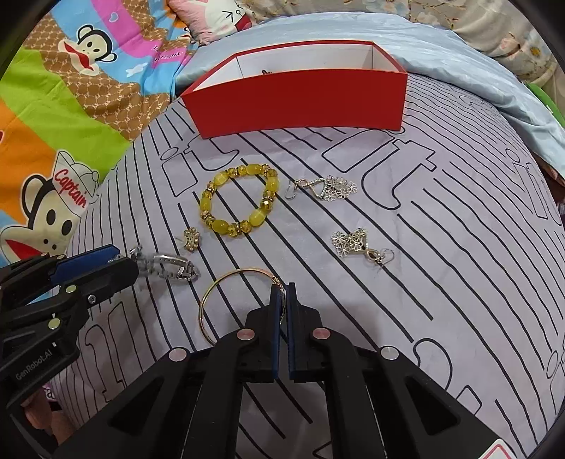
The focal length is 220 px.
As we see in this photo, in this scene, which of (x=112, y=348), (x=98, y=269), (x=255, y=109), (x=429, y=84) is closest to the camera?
(x=98, y=269)

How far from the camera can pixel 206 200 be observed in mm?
178

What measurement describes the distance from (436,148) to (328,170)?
11.9 centimetres

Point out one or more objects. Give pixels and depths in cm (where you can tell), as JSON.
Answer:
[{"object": "sheet", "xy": [441, 247], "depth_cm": 12.3}, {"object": "bangle", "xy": [211, 300]}]

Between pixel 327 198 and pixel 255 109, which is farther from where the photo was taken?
pixel 255 109

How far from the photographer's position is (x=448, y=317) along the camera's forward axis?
0.101 m

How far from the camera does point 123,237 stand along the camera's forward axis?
0.188 metres

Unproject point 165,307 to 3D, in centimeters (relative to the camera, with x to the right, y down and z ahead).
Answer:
(-8.9, 5.2, 14.2)

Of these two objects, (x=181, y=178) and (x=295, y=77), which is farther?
(x=181, y=178)

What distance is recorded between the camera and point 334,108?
179 millimetres

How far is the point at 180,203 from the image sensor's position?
0.190m

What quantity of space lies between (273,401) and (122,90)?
24.07 inches

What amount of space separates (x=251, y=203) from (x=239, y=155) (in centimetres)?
6.5

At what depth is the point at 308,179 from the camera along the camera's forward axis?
0.173 meters

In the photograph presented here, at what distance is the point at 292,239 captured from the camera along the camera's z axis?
150mm

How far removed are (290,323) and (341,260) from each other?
0.208 feet

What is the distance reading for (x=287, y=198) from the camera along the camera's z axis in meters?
0.168

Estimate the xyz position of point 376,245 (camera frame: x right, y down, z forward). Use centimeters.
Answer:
(6.1, 0.5, 13.6)
